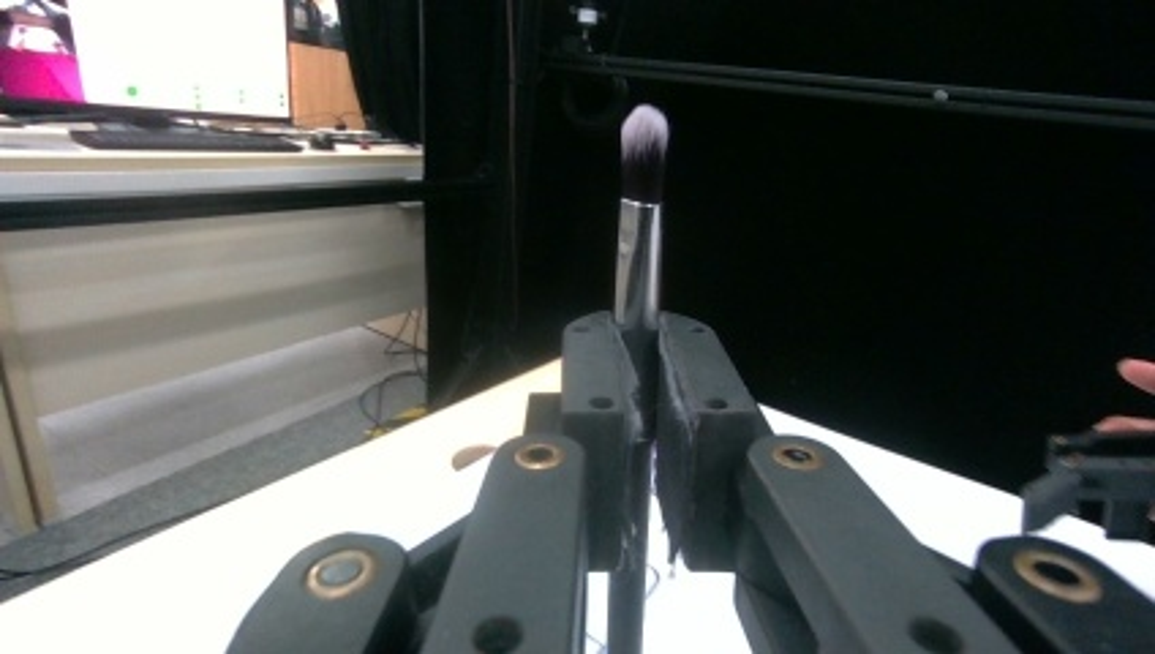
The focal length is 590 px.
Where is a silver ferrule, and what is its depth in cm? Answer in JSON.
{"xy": [638, 219], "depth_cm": 9.6}
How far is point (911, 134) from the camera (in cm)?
104.0
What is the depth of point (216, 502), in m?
1.38
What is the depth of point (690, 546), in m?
0.08
